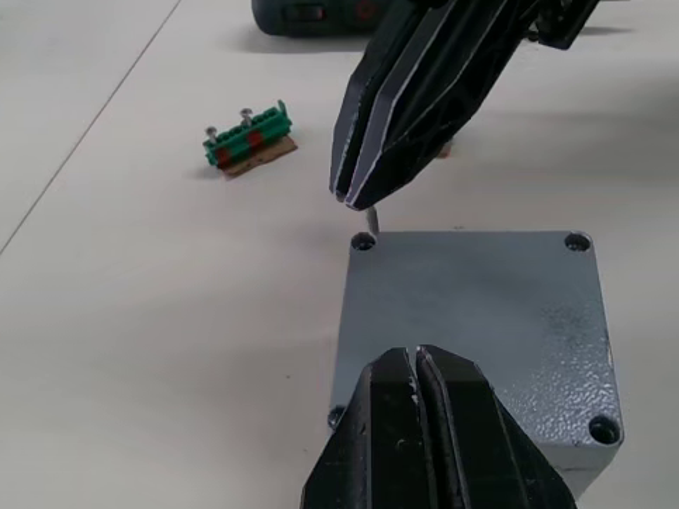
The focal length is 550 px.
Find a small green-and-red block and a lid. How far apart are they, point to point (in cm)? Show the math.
Small green-and-red block: at (249, 135), depth ~ 29.3 cm
Lid: at (484, 324), depth ~ 14.8 cm
Gap in the image plane ~ 13.5 cm
Depth gap = 29.3 - 14.8 = 14.5 cm
Straight-line distance = sqrt(gap in the image plane**2 + depth gap**2) = sqrt(13.5**2 + 14.5**2) = 19.8 cm
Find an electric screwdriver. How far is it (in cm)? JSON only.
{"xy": [314, 9], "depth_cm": 33.0}
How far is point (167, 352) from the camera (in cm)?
24.2
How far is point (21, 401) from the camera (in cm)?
23.9
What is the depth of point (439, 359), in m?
0.085
